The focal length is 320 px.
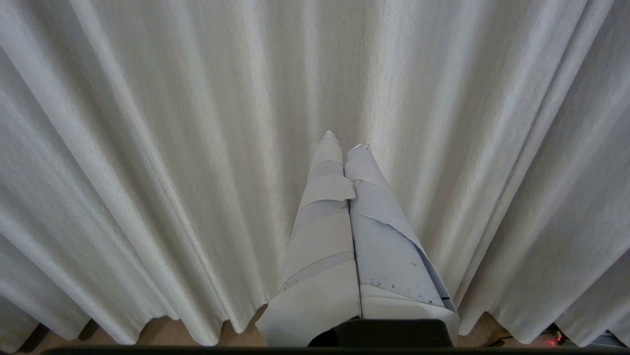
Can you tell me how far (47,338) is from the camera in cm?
114.6

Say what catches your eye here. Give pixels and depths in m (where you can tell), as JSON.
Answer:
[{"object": "wavy bottom hem", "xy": [196, 330]}, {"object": "brownish floor", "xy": [162, 333], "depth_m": 1.169}]

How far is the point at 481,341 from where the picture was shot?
3.630 ft
